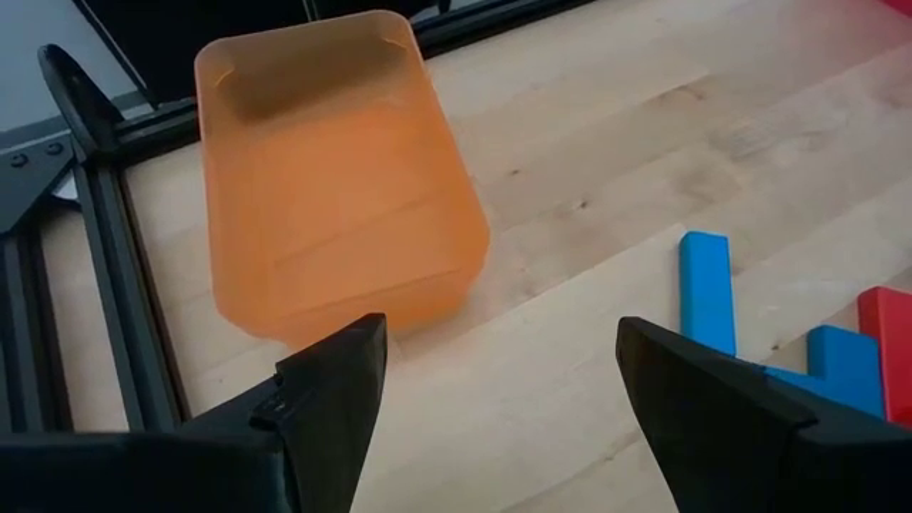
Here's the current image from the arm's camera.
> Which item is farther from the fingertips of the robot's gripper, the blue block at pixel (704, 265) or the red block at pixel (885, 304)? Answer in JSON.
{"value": "red block"}
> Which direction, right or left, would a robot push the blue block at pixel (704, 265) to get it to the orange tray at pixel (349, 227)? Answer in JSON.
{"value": "left"}
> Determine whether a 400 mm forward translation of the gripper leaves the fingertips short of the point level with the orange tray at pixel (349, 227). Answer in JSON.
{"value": false}
